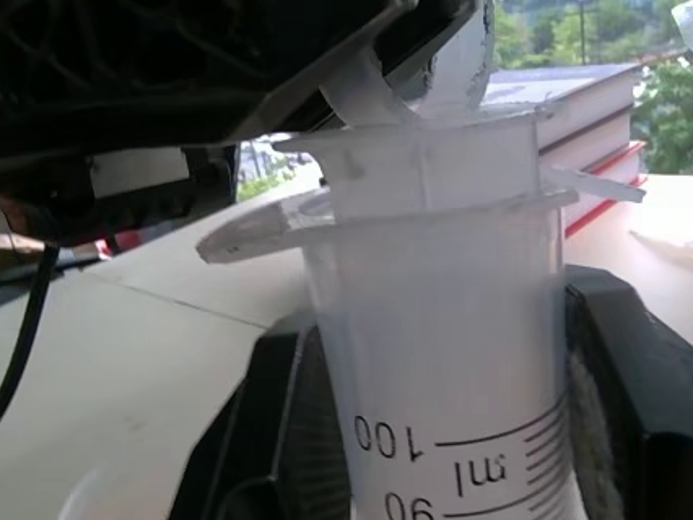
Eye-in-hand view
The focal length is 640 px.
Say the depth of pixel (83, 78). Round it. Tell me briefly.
8 cm or so.
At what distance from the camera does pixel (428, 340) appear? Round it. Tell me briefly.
The depth is 8 cm.
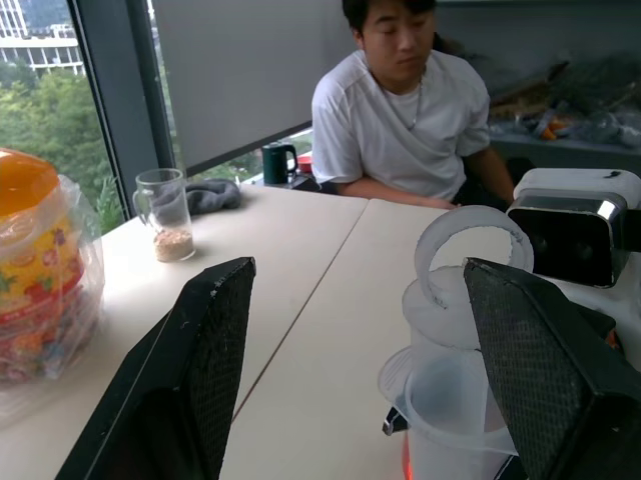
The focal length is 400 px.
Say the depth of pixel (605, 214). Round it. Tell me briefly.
15 cm or so.
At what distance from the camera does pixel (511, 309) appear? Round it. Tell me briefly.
The depth is 8 cm.
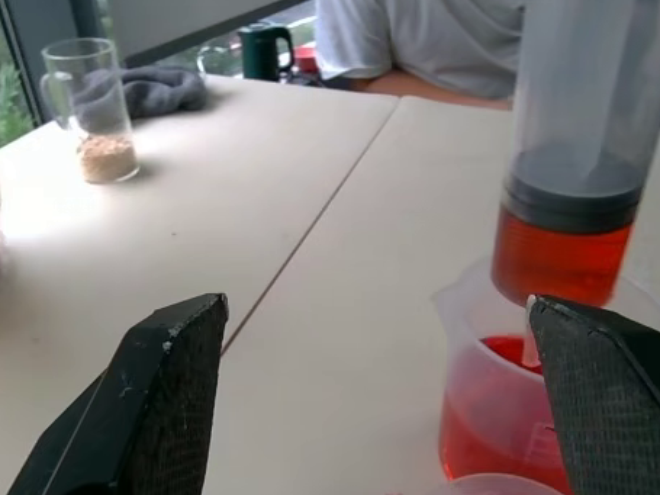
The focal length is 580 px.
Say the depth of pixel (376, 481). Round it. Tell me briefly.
29 cm or so.
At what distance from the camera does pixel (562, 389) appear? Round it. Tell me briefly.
The depth is 9 cm.
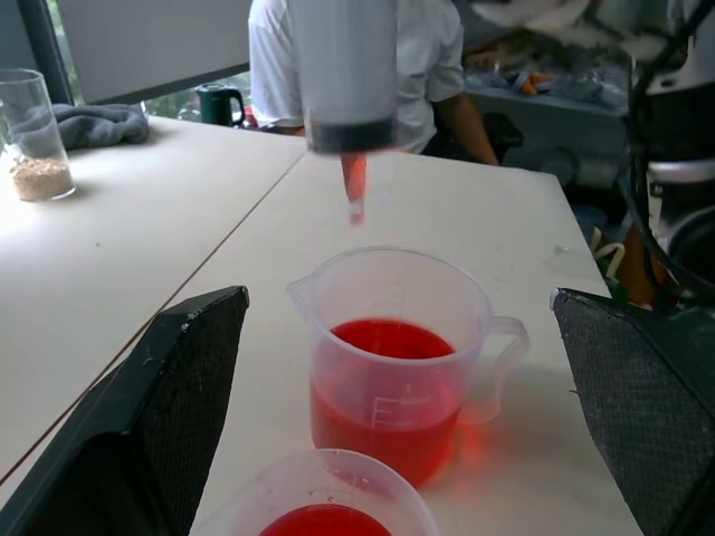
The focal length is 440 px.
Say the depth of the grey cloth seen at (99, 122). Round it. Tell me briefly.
59 cm or so.
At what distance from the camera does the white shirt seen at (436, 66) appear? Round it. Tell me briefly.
The depth is 95 cm.
